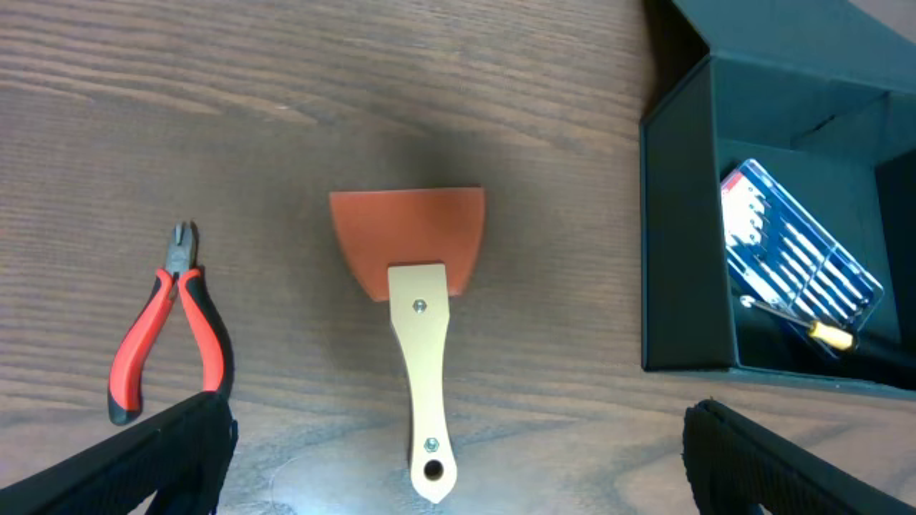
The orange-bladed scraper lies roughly 20 centimeters from the fingertips.
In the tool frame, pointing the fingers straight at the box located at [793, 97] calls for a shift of 21 centimeters right and 4 centimeters up.
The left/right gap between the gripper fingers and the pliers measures 16 centimeters left.
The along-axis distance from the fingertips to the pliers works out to 16 centimeters.
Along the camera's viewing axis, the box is 29 centimeters out.
